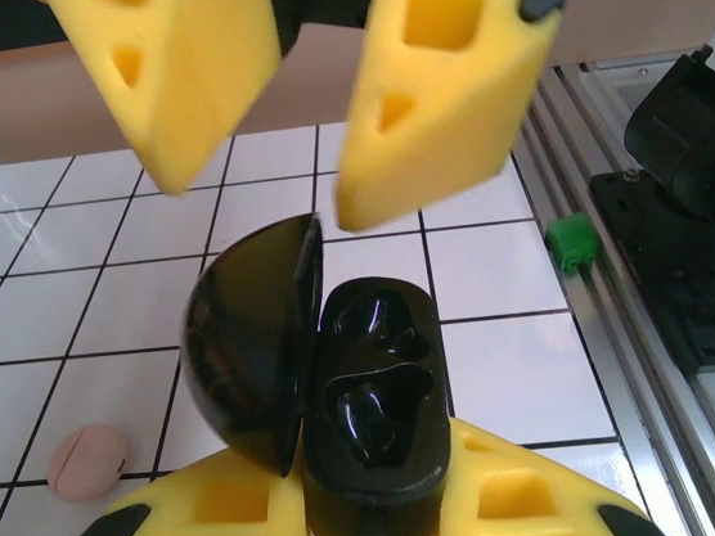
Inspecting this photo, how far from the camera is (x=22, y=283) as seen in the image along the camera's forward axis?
475mm

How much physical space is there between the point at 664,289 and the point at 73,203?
57.0 centimetres

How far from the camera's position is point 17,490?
0.340 metres

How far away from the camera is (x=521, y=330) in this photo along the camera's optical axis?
1.222 feet

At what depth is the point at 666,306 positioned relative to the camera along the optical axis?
364 millimetres

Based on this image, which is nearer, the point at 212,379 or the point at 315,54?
the point at 212,379

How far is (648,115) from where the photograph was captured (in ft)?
1.045

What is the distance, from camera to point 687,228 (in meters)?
0.342

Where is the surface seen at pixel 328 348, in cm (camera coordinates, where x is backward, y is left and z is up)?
(-8.0, 0.5, -1.3)

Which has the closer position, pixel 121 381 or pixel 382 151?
pixel 382 151

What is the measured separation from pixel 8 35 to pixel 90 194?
0.213 meters

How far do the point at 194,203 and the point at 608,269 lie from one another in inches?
15.49

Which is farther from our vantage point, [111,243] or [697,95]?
[111,243]

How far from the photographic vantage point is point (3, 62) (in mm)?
595

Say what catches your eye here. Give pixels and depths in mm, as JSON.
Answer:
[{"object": "charging case", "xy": [380, 432], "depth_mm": 74}, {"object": "pale pink bud", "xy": [88, 458], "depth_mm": 328}]

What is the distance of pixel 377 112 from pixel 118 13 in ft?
0.137

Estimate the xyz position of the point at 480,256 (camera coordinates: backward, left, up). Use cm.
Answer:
(-42.5, -10.3, 1.0)

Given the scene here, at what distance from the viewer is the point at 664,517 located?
0.920ft
